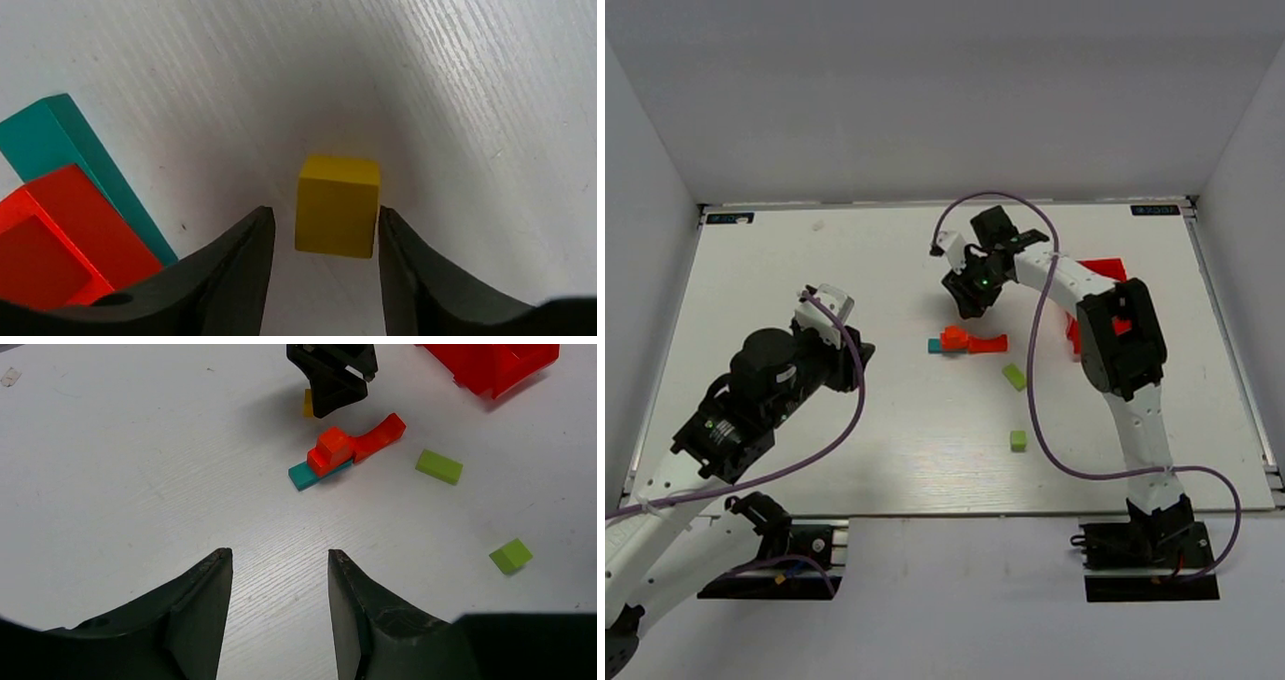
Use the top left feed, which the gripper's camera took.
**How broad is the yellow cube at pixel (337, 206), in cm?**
approx. 2.5 centimeters

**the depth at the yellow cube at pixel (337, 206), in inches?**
approx. 5.5 inches

